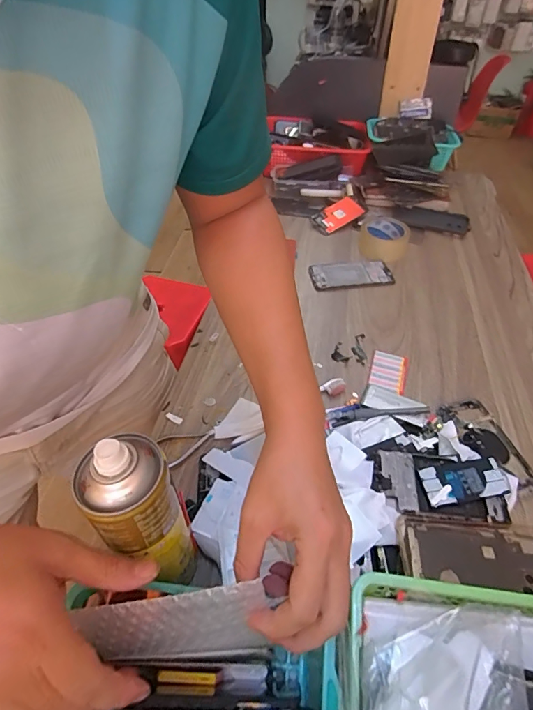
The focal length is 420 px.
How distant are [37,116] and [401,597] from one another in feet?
1.41

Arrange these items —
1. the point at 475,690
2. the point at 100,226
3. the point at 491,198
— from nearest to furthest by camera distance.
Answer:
the point at 100,226, the point at 475,690, the point at 491,198

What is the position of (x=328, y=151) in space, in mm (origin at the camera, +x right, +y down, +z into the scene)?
(157, -513, 1011)

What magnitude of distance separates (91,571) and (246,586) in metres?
0.11

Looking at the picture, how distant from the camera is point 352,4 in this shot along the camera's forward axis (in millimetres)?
1812

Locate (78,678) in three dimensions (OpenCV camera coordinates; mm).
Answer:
(-111, 192, 278)

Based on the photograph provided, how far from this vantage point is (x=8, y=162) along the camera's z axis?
0.676 feet

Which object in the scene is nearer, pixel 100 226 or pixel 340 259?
pixel 100 226

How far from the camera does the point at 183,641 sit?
33.5 centimetres

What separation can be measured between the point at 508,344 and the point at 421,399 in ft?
0.69

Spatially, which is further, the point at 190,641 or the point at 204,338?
the point at 204,338

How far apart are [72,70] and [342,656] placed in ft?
1.39

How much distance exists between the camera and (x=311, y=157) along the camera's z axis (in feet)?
3.38

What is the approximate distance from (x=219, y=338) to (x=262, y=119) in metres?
0.40

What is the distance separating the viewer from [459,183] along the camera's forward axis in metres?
1.07

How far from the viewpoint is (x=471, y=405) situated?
0.59 m

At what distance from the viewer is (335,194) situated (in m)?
0.98

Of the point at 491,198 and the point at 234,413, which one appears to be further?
the point at 491,198

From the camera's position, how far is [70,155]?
221 mm

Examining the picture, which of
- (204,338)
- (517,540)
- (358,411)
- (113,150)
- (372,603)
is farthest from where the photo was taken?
(204,338)

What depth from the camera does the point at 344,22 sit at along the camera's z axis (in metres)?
1.85

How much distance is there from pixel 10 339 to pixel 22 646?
182mm

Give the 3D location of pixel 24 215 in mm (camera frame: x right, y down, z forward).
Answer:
(-130, -76, 229)
